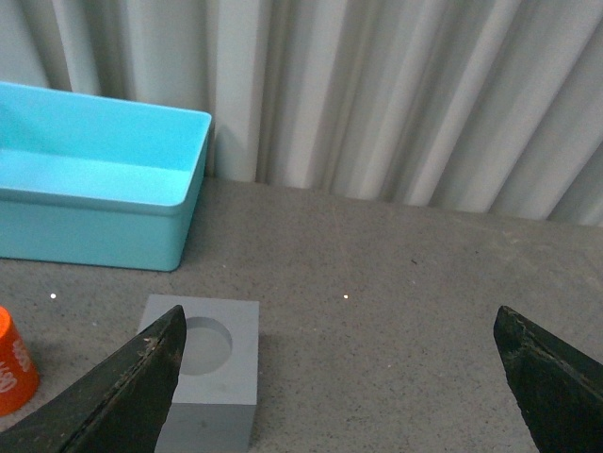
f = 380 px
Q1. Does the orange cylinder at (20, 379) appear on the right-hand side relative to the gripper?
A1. no

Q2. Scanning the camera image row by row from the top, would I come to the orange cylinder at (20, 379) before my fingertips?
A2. No.

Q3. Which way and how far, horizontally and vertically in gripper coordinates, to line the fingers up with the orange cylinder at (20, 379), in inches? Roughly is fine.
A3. Go 9 in to the left and 6 in down.

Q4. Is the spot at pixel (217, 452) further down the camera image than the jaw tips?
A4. Yes.

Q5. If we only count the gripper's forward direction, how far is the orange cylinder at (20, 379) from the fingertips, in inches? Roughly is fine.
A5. It's 4 in.

